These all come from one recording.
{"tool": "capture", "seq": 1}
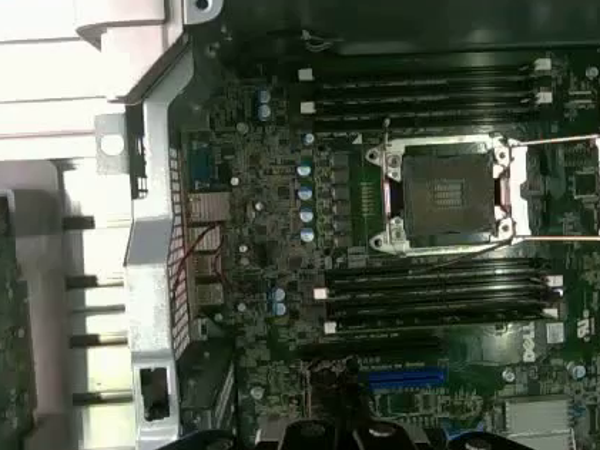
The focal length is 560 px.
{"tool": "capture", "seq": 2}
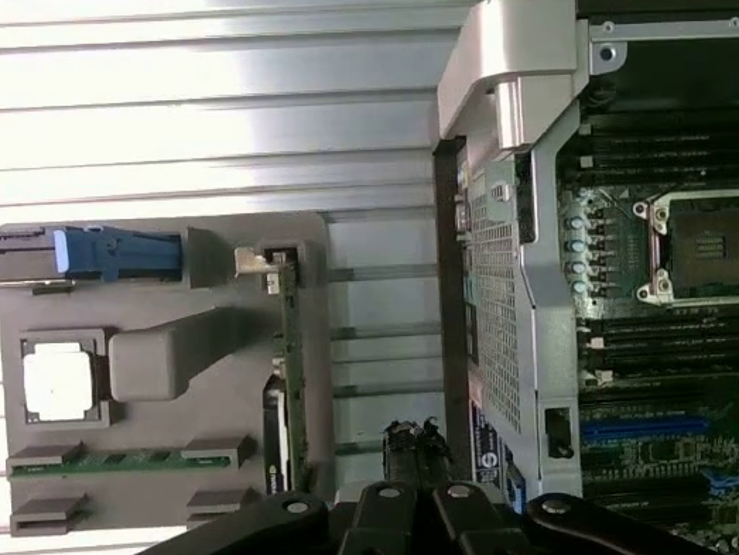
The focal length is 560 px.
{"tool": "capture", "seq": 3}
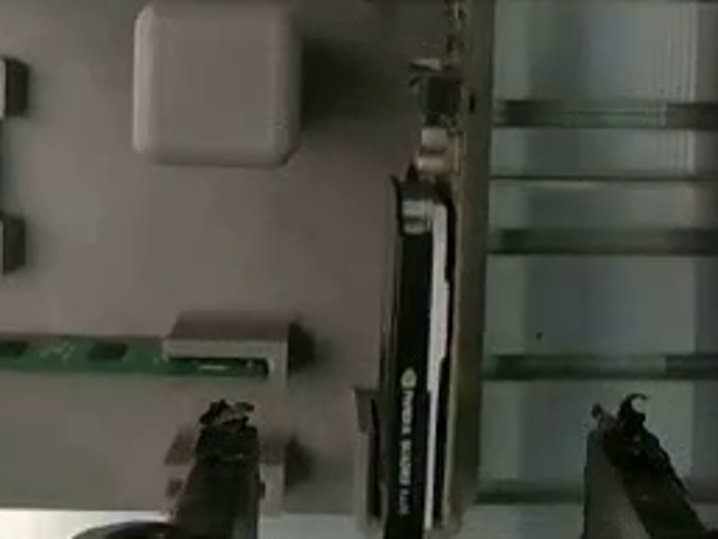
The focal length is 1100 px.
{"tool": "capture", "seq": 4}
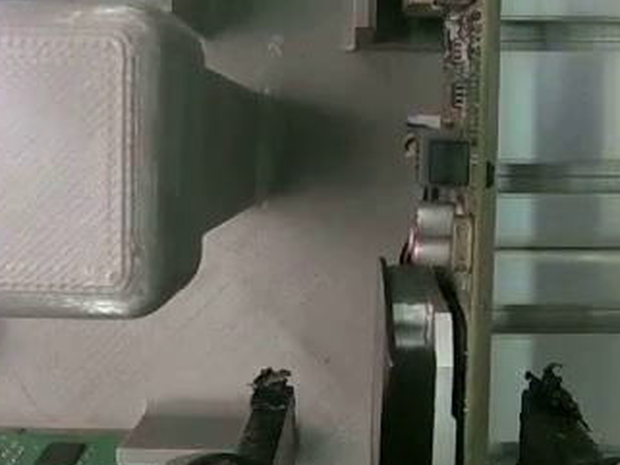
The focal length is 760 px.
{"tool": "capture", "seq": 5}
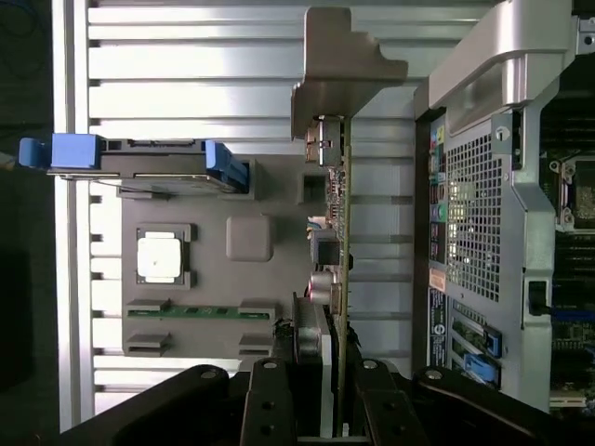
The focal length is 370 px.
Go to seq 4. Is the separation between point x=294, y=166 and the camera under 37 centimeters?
yep
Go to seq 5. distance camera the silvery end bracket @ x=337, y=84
9.6 centimeters
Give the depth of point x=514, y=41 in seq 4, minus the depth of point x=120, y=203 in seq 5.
-17.2 centimeters
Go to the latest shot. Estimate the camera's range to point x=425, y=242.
35.6 centimeters
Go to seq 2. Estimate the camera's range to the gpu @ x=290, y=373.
30.1 centimeters
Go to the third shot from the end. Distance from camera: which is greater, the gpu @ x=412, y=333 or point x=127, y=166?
point x=127, y=166
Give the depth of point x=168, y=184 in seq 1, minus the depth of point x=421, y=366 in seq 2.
-15.8 centimeters
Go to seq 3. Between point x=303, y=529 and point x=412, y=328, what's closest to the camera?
point x=412, y=328
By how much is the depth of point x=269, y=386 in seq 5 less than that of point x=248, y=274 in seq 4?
11.7 centimeters
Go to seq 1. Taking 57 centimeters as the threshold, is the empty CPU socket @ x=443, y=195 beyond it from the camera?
nope
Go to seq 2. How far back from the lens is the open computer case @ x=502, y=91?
21.7 centimeters
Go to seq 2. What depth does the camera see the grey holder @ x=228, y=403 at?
37.6 centimeters
